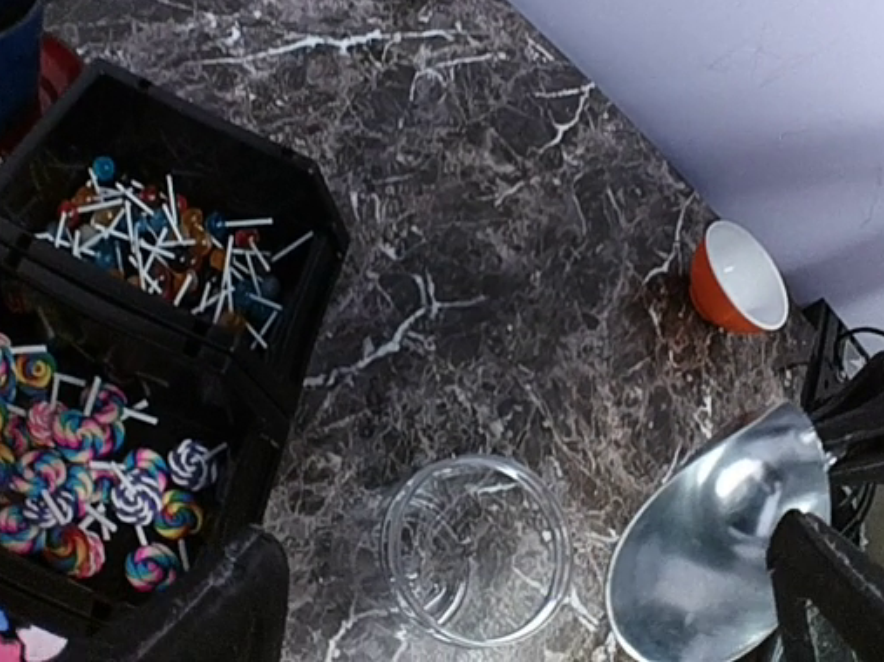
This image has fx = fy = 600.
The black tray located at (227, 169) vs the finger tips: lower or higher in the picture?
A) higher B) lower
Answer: A
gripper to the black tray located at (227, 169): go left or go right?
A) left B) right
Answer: A
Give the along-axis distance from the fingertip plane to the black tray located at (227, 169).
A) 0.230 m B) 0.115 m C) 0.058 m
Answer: A
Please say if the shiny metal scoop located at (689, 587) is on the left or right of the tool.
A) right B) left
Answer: A
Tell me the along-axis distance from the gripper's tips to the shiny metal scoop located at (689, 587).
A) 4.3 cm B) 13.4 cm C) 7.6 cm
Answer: A
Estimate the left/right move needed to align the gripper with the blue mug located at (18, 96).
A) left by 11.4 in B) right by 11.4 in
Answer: A
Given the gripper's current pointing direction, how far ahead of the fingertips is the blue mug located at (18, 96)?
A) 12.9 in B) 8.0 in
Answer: B
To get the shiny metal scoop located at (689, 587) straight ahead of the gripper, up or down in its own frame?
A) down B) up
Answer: A
